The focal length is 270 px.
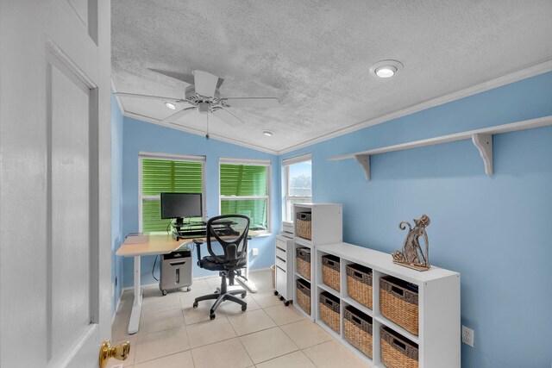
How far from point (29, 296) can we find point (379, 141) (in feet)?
8.81

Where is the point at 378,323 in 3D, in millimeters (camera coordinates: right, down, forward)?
(801, 1096, 2098)

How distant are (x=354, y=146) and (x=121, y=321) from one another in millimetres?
3125

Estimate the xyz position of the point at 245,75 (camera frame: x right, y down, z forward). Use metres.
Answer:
(-0.24, -0.83, 2.05)

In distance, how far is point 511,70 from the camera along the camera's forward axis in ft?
5.18

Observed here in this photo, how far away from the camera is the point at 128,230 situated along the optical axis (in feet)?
12.1

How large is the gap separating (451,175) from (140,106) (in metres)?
3.33

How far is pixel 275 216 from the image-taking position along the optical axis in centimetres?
473

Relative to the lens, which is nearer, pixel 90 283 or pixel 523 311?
pixel 90 283

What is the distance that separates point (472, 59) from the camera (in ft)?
4.99

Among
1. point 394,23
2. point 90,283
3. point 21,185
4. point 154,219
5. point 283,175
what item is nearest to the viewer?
point 21,185

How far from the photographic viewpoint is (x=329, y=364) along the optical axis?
2123mm

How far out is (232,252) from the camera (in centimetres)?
298

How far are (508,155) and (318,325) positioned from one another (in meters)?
2.16

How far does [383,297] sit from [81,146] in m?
2.14

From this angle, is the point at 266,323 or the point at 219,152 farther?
the point at 219,152

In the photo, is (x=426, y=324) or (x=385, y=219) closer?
(x=426, y=324)

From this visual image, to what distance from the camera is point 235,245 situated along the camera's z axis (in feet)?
9.82

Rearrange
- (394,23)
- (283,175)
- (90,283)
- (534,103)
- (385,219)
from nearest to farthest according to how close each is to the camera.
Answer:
(90,283) → (394,23) → (534,103) → (385,219) → (283,175)

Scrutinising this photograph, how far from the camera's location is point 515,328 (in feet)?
5.34

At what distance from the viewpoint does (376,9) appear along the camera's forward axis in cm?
123

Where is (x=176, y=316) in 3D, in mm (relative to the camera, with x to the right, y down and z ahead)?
(-1084, 1445, 2910)

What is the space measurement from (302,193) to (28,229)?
13.2 ft
